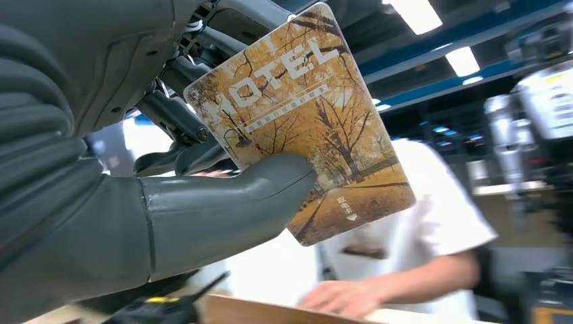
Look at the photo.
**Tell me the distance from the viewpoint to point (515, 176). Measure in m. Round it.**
It's about 1.63 metres away.

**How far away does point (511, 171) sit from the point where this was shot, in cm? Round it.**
164 centimetres or so.

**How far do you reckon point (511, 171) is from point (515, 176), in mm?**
About 36 millimetres apart.

